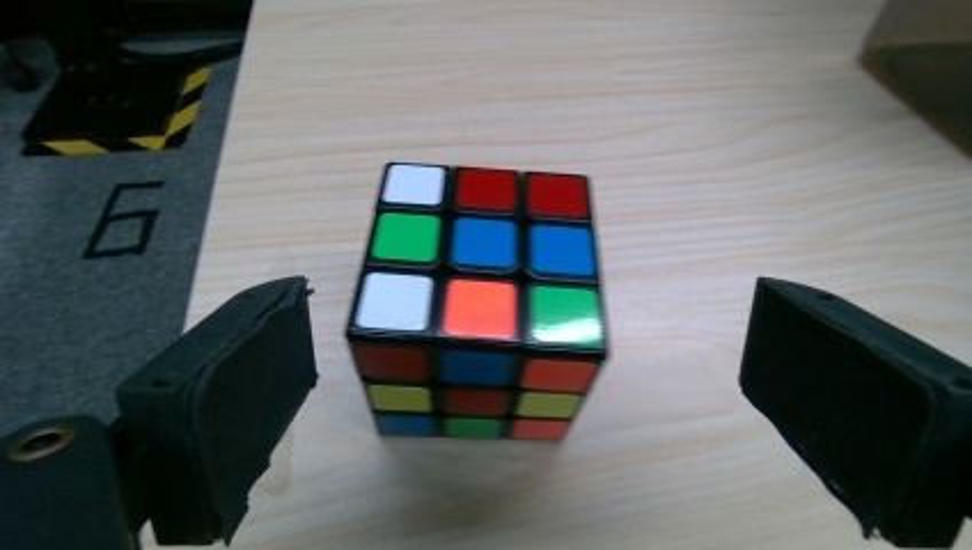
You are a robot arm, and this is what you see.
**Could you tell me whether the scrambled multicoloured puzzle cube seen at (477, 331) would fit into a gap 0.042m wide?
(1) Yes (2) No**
2

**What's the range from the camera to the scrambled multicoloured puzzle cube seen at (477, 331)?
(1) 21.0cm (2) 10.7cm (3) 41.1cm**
2

